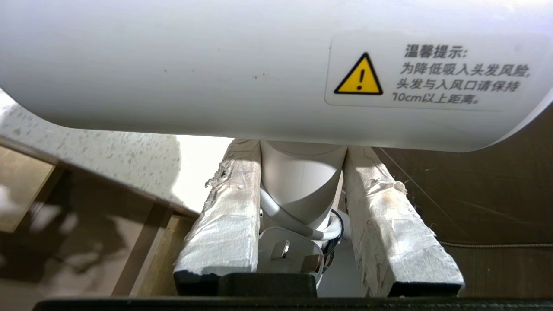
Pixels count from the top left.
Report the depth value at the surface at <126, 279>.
approx. 68.5 centimeters
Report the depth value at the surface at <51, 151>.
approx. 23.3 centimeters
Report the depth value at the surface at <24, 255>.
approx. 58.8 centimeters
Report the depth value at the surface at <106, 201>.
approx. 70.1 centimeters
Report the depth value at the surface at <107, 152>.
approx. 26.3 centimeters
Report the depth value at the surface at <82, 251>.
approx. 65.6 centimeters
